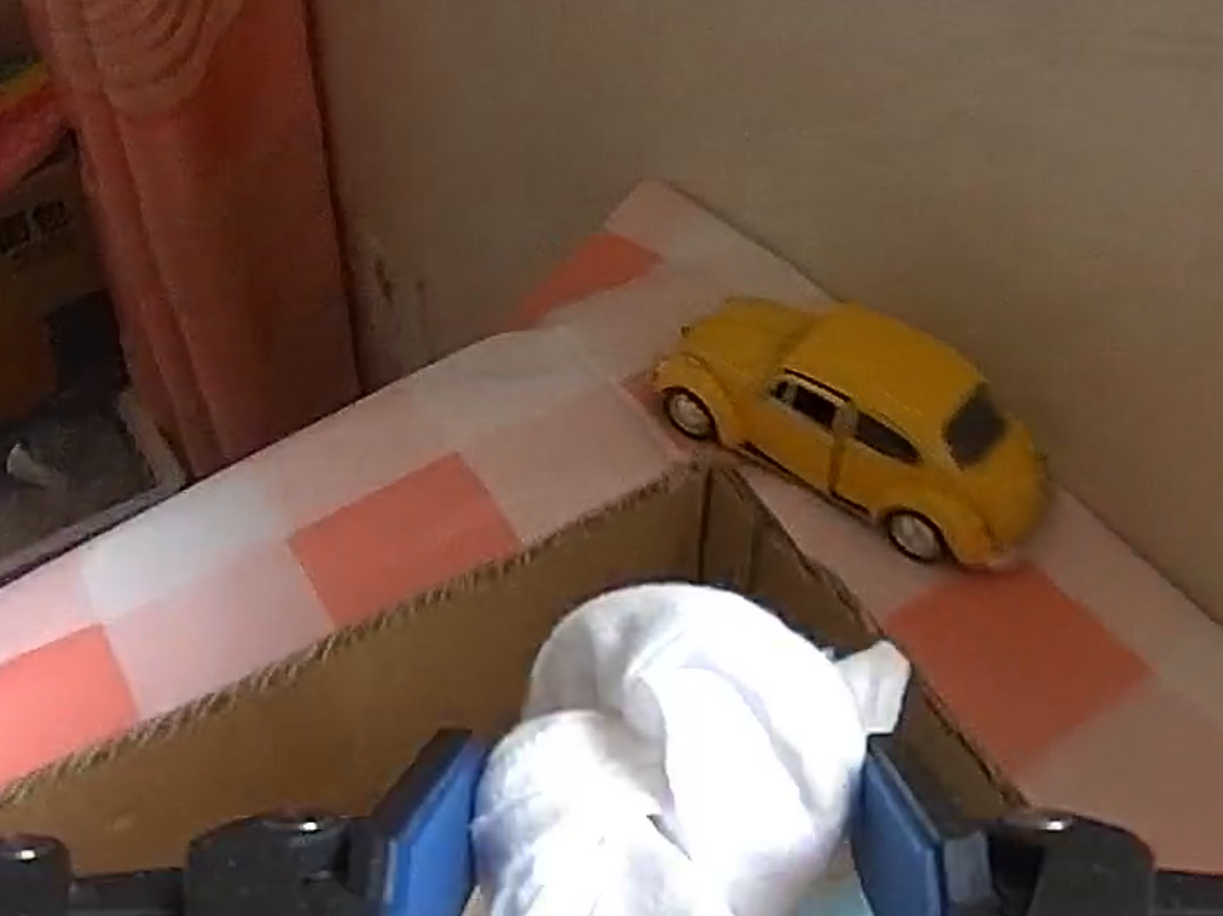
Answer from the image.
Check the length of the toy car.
4.4 inches
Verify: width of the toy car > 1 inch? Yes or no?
yes
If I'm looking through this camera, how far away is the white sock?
5.2 inches
